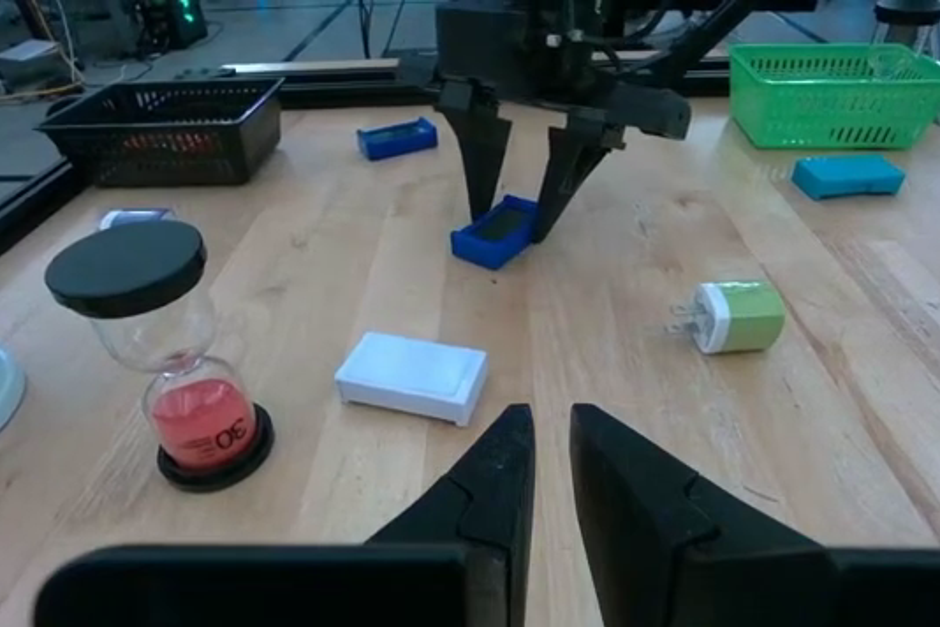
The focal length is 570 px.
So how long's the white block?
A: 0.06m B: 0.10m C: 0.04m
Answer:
A
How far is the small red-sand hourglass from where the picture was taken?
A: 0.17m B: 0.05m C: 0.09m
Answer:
A
